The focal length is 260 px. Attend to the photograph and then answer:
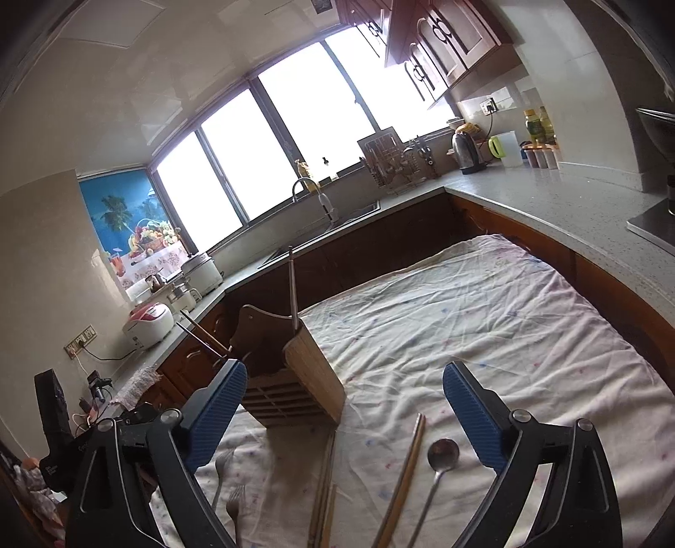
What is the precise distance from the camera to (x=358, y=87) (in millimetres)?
1549

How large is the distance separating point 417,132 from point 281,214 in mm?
1214

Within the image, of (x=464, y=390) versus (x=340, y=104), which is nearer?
(x=464, y=390)

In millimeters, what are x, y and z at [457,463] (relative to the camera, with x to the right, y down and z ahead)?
(114, 174, 198)

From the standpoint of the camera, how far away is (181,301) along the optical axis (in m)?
1.478

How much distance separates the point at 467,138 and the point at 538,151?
0.448 meters

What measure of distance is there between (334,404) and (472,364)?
7.60 inches

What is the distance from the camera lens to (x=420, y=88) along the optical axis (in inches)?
50.78

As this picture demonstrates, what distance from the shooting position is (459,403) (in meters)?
0.091

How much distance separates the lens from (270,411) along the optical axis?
0.341 meters

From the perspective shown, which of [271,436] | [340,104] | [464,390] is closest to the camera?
[464,390]

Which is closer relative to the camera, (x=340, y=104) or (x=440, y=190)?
(x=440, y=190)

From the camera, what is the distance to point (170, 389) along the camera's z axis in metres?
0.934

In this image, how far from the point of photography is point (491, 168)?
1.050 m

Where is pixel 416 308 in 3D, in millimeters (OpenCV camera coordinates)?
(140, 36, 480)

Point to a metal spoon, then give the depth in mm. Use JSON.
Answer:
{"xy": [438, 472], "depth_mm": 199}

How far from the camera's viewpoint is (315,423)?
33.4cm

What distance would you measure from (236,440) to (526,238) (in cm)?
75.7
